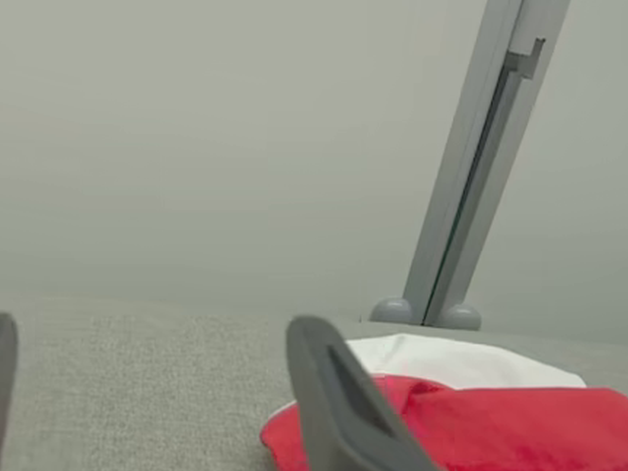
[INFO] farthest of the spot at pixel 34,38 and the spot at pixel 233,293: the spot at pixel 233,293
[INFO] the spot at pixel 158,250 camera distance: 69.1 centimeters
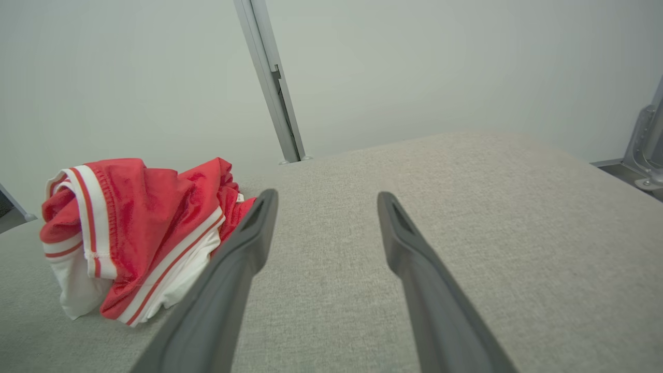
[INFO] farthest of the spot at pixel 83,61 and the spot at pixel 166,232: the spot at pixel 83,61
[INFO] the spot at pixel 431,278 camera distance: 6.9 centimeters
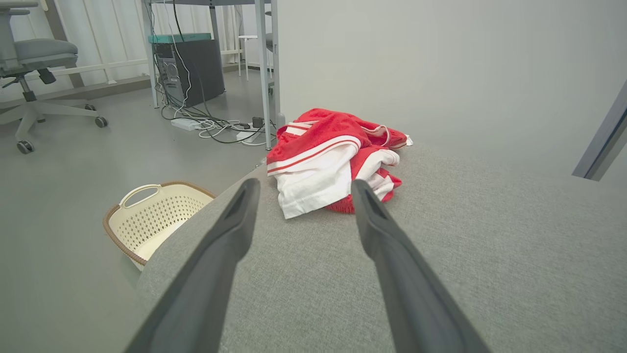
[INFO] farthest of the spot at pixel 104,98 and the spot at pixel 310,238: the spot at pixel 104,98
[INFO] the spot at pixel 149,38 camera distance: 160.9 centimeters
